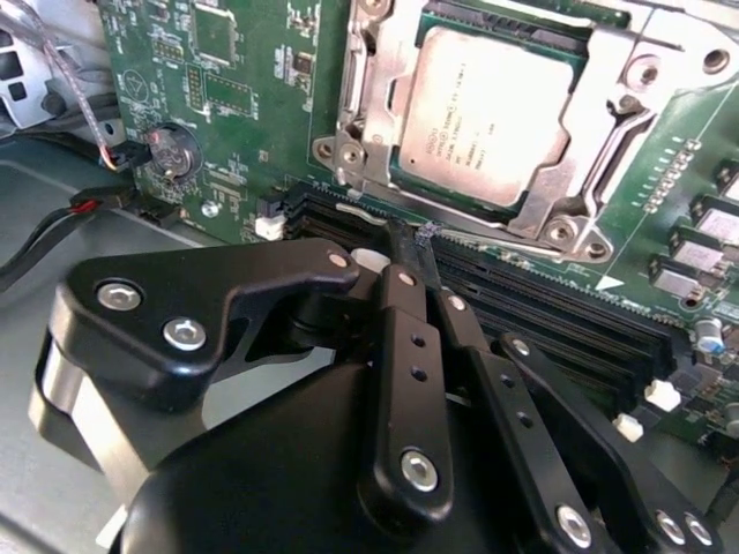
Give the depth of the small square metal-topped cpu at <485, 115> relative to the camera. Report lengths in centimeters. 12.3
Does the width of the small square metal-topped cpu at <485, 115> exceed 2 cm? Yes
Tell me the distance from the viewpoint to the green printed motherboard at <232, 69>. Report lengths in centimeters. 15.6
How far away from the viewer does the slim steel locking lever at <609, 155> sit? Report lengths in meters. 0.118
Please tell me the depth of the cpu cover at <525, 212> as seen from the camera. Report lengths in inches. 5.3
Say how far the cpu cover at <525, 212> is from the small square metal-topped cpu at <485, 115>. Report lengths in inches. 1.2
